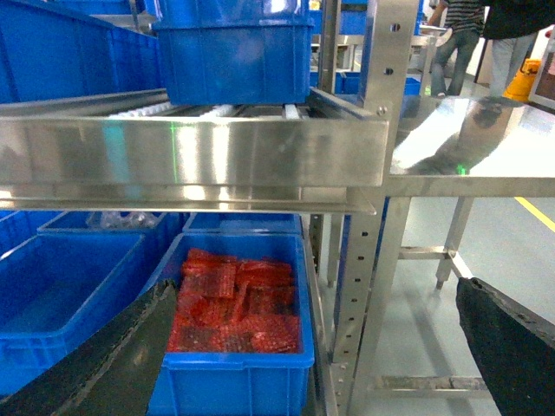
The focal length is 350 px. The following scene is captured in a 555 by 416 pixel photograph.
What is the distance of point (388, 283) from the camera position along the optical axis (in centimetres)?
67.5

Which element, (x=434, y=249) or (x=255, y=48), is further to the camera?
(x=434, y=249)

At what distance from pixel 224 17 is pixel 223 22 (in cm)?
1.1

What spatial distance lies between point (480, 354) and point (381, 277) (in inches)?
23.71

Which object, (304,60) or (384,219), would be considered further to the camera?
(304,60)

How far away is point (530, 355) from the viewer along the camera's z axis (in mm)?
74

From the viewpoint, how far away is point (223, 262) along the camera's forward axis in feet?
3.116

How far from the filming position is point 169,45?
750 millimetres

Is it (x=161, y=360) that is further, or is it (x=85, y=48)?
(x=85, y=48)

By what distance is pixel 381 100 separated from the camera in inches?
17.80

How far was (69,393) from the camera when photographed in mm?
61

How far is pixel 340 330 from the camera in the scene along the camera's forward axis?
0.687 m

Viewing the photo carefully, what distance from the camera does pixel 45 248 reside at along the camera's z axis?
993 mm

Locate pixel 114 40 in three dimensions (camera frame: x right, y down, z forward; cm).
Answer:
(-39.0, -40.2, 79.7)

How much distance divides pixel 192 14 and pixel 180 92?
0.162 meters

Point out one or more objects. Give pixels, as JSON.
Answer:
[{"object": "small steel table", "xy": [473, 147]}]

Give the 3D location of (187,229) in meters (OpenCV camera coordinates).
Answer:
(-0.281, 0.042, 1.012)

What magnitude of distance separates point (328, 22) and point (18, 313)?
1136 millimetres
